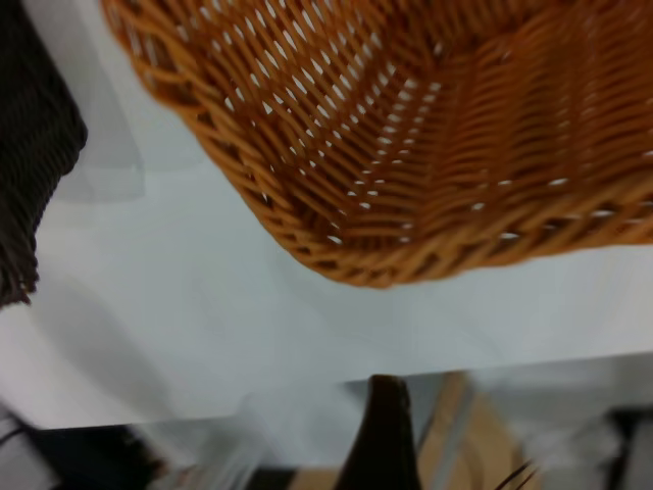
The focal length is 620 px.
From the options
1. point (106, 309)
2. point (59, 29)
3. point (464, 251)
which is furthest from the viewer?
point (106, 309)

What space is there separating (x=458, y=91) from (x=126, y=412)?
1.617ft

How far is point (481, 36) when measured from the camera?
0.227 meters

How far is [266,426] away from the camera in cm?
49.7

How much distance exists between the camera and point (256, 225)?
1.144ft

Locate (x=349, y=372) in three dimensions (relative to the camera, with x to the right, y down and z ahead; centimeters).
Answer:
(1.8, 7.8, 40.0)

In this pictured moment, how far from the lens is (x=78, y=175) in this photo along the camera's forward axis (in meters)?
0.391

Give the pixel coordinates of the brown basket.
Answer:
(429,134)

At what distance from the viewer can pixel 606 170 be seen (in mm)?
153

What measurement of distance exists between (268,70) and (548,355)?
20.3 centimetres

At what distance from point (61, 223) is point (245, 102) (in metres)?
0.277

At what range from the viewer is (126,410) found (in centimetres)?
59.9

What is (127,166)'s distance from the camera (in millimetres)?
365

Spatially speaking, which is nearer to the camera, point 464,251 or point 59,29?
point 464,251

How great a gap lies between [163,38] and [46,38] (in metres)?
0.169

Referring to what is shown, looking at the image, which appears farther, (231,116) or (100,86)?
(100,86)

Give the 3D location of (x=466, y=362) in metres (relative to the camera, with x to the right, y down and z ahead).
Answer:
(0.081, 0.063, 0.346)

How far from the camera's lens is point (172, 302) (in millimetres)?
438
